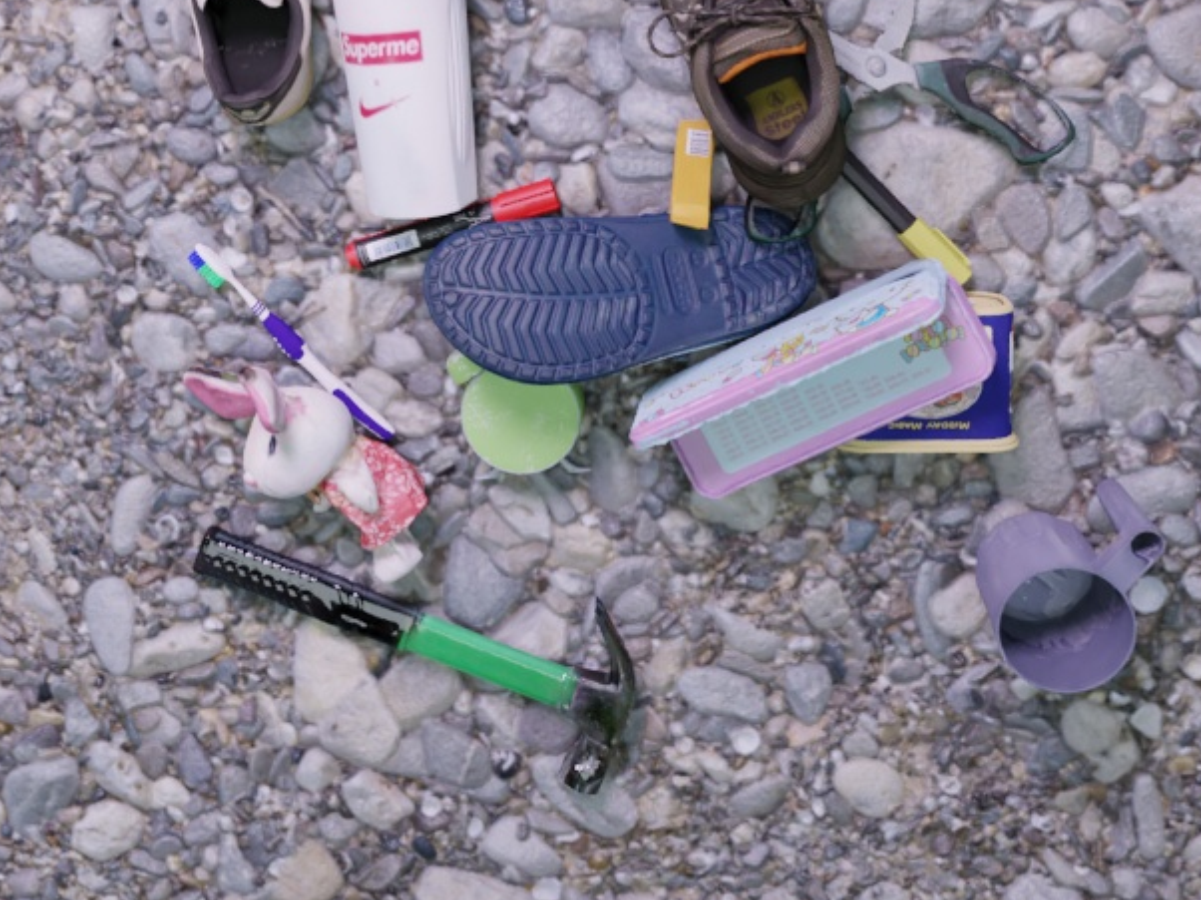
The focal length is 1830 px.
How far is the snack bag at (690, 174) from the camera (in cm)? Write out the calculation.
Edges: (697, 118), (688, 228)
Real size across the view ≈ 6.9 cm
Size in pixels = √((697 - 688)² + (228 - 118)²) = 110 px
Depth = focal length × real size / size in pixels = 1830 × 6.9 / 110 = 114.8 cm
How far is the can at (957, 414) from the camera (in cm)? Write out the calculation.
Edges: (842, 446), (1017, 445)
Real size across the view ≈ 11.2 cm
Size in pixels = √((1017 - 842)² + (446 - 445)²) = 175 px
Depth = focal length × real size / size in pixels = 1830 × 11.2 / 175 = 117.1 cm
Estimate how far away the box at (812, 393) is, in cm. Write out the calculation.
Edges: (632, 446), (965, 294)
Real size across the view ≈ 22.3 cm
Size in pixels = √((965 - 632)² + (446 - 294)²) = 366 px
Depth = focal length × real size / size in pixels = 1830 × 22.3 / 366 = 111.5 cm
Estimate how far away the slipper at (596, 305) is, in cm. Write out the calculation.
Edges: (427, 310), (817, 280)
Real size across the view ≈ 25.0 cm
Size in pixels = √((817 - 427)² + (310 - 280)²) = 391 px
Depth = focal length × real size / size in pixels = 1830 × 25.0 / 391 = 117.0 cm
